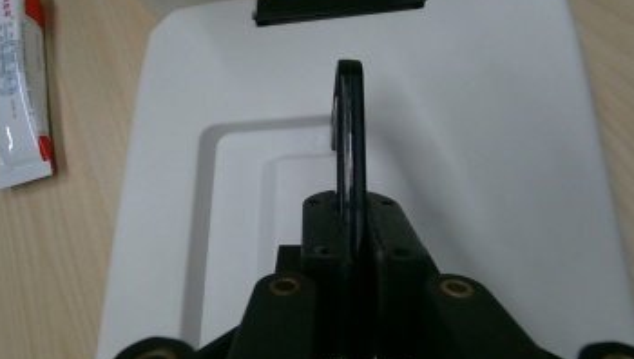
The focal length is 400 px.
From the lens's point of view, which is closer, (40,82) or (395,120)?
(395,120)

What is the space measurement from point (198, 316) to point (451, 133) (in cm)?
13.2

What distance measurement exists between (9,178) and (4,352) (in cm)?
8.5

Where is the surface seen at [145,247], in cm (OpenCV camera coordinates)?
(-7.6, 3.0, 17.3)

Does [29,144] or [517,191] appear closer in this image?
[517,191]

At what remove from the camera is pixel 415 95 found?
171mm

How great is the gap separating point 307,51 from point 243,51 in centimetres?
2.9

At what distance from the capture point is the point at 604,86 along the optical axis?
0.168m

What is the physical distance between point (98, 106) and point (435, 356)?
0.693 feet

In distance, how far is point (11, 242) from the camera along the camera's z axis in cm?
19.4

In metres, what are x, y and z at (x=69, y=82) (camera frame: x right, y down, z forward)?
(-0.138, -0.054, 0.217)

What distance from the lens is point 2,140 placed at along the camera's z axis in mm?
199

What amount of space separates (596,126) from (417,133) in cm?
7.2

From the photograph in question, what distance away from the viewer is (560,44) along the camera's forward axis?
0.558 ft

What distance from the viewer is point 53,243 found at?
0.623 feet

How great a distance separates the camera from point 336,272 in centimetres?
7.2

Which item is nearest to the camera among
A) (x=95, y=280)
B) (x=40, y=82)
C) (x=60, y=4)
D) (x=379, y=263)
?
(x=379, y=263)

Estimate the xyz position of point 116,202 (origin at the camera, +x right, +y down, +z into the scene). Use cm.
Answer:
(-9.8, 1.1, 19.0)

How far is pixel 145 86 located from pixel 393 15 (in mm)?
120

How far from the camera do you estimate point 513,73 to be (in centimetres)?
17.0

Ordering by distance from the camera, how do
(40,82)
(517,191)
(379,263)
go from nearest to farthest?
1. (379,263)
2. (517,191)
3. (40,82)

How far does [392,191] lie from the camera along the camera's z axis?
166 millimetres

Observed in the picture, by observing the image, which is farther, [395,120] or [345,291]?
[395,120]
